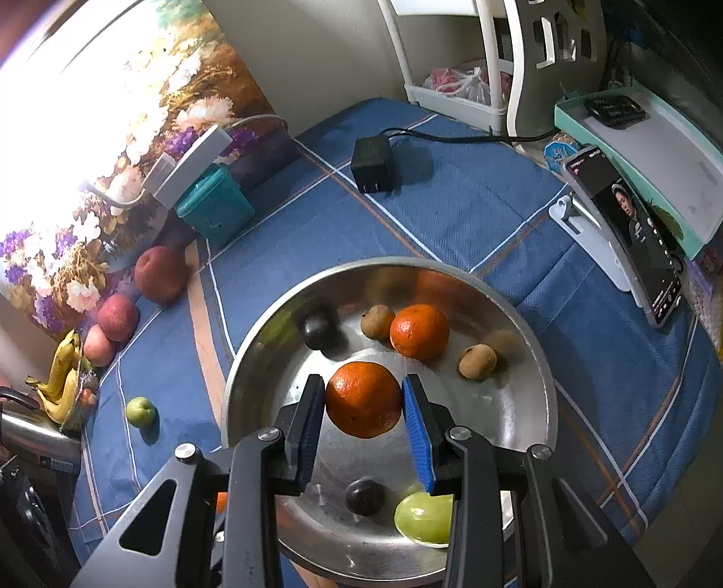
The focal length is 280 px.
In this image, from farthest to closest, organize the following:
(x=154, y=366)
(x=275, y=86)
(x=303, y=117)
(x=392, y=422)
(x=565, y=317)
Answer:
1. (x=303, y=117)
2. (x=275, y=86)
3. (x=154, y=366)
4. (x=565, y=317)
5. (x=392, y=422)

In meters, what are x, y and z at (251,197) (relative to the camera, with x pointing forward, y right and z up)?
(0.352, -0.156, 0.163)

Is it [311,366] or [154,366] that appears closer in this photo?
[311,366]

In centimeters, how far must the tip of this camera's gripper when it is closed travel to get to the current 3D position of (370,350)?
8.0

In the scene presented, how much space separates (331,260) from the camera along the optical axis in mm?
255

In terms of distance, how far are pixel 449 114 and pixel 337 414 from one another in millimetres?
483

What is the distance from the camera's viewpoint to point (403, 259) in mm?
194

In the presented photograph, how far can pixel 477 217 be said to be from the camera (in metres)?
0.230

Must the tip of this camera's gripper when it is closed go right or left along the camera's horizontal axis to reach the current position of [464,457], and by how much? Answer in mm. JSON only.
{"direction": "right", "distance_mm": 28}

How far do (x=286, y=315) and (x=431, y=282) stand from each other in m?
0.113

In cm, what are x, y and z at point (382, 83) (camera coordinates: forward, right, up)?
(39.2, 4.1, 42.8)

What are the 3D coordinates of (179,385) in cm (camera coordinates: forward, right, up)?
(24.8, -19.7, -8.1)

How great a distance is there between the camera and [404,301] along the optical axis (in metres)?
0.208

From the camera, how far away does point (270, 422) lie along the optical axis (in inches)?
7.94

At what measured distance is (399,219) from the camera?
0.833ft

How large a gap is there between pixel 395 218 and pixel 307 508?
262 millimetres

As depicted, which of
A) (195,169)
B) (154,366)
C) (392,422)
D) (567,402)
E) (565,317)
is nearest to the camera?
(392,422)

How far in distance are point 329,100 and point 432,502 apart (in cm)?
55.0

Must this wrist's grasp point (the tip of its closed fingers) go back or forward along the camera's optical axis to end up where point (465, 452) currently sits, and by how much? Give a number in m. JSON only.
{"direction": "back", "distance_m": 0.062}

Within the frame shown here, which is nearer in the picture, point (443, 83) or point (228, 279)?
point (228, 279)

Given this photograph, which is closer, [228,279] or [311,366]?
[311,366]

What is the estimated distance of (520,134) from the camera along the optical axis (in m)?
0.246

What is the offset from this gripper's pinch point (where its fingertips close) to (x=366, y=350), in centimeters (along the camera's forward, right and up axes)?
(8.0, 0.4, 0.7)

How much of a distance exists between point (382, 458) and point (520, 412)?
9.8 centimetres

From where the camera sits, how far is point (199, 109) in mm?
246

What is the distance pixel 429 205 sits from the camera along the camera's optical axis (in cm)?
25.1

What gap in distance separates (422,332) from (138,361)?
14.71 inches
